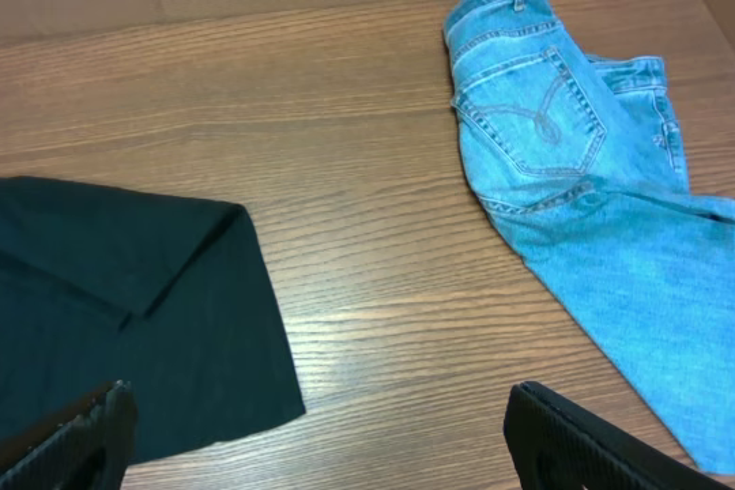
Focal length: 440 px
Operator: The jeans at 640,251 within 85 centimetres of the fingers' ends?
Robot: yes
Operator: Compute the distance along the gripper's forward axis from the finger tips to the black fabric at 98,281. A rough figure will do.
Robot: around 29 centimetres
Operator: Lateral offset direction of the black fabric at 98,281 relative to the TCP: left or right?
Robot: left
